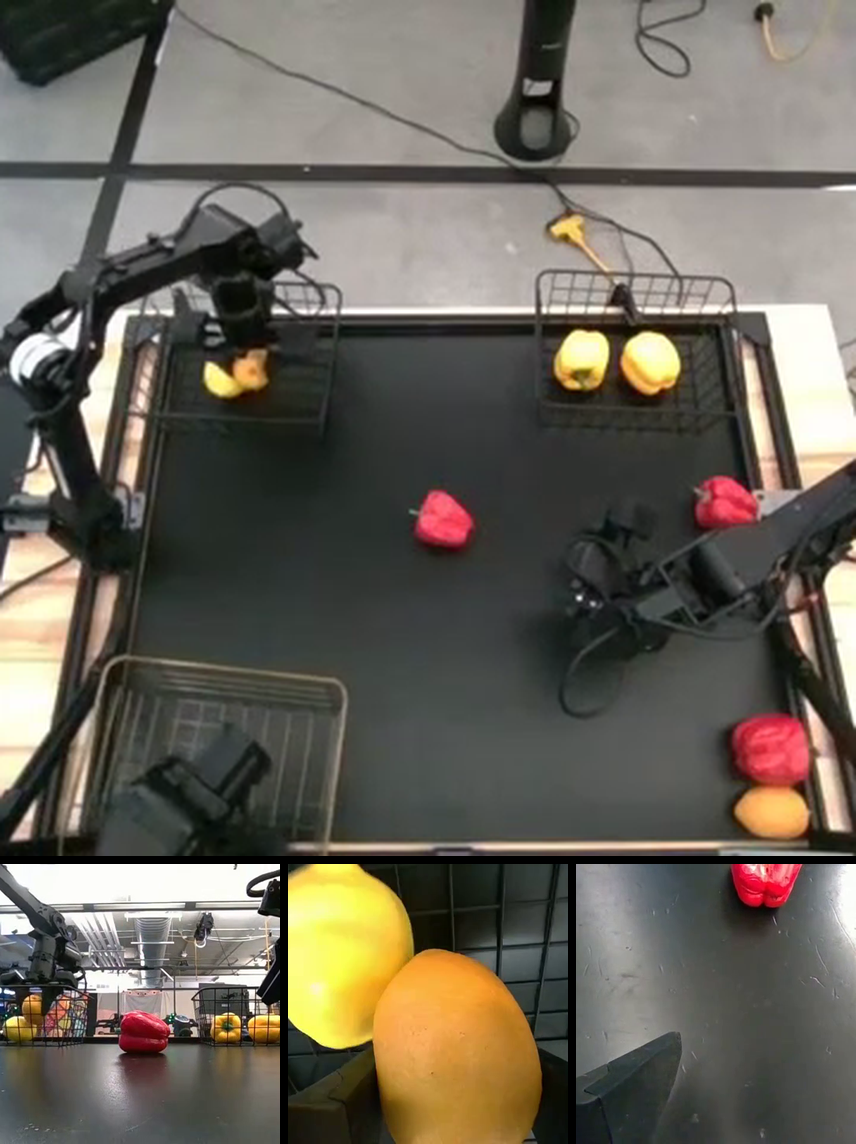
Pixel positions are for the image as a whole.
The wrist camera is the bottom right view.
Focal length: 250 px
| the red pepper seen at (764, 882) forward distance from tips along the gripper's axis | 122 millimetres |
